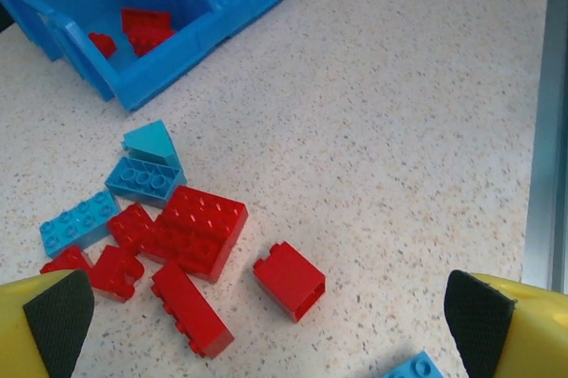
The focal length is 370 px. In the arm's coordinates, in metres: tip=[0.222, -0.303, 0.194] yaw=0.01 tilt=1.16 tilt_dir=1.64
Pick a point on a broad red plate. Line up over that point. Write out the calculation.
Broad red plate: at (197, 228)
Where the gripper would land: below the picture
Gap right in the picture ~ -0.075 m
Gap up in the picture ~ 0.106 m
Picture right, in the arm's axes = (cos(yaw), sin(yaw)) = (cos(0.01), sin(0.01)) = (1.000, 0.010)
Picture up, in the arm's axes = (-sin(yaw), cos(yaw)) = (-0.010, 1.000)
Move = gap right * picture right + gap up * picture up = -0.075 * (1.000, 0.010) + 0.106 * (-0.010, 1.000) = (-0.076, 0.105) m
Target = tip + move = (0.222, -0.303) + (-0.076, 0.105) = (0.146, -0.198) m
Distance to move = sqrt((-0.076)**2 + 0.105**2) = 0.130 m
Already lined up (within 0.02 m)? 0.130 >= 0.02, so no
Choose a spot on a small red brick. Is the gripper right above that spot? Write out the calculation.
Small red brick: at (289, 281)
Where the gripper would land: below the picture
Gap right in the picture ~ -0.004 m
Gap up in the picture ~ 0.059 m
Picture right, in the arm's axes = (cos(yaw), sin(yaw)) = (cos(0.01), sin(0.01)) = (1.000, 0.010)
Picture up, in the arm's axes = (-sin(yaw), cos(yaw)) = (-0.010, 1.000)
Move = gap right * picture right + gap up * picture up = -0.004 * (1.000, 0.010) + 0.059 * (-0.010, 1.000) = (-0.005, 0.059) m
Target = tip + move = (0.222, -0.303) + (-0.005, 0.059) = (0.217, -0.244) m
Distance to move = sqrt((-0.005)**2 + 0.059**2) = 0.059 m
Lined up (within 0.02 m)? 0.059 >= 0.02, so no
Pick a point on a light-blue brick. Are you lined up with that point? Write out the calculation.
Light-blue brick: at (77, 222)
Where the gripper would land: below the picture
Gap right in the picture ~ -0.181 m
Gap up in the picture ~ 0.117 m
Picture right, in the arm's axes = (cos(yaw), sin(yaw)) = (cos(0.01), sin(0.01)) = (1.000, 0.010)
Picture up, in the arm's axes = (-sin(yaw), cos(yaw)) = (-0.010, 1.000)
Move = gap right * picture right + gap up * picture up = -0.181 * (1.000, 0.010) + 0.117 * (-0.010, 1.000) = (-0.182, 0.115) m
Target = tip + move = (0.222, -0.303) + (-0.182, 0.115) = (0.040, -0.188) m
Distance to move = sqrt((-0.182)**2 + 0.115**2) = 0.215 m
Lined up (within 0.02 m)? 0.215 >= 0.02, so no
